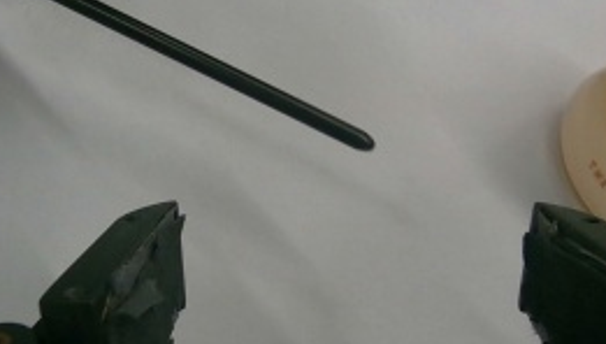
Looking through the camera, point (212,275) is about 0.17 m away.
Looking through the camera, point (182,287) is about 0.10 m away.
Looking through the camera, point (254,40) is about 0.23 m away.
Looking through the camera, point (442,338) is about 0.17 m away.
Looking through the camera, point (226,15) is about 0.23 m away.
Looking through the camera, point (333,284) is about 0.17 m away.
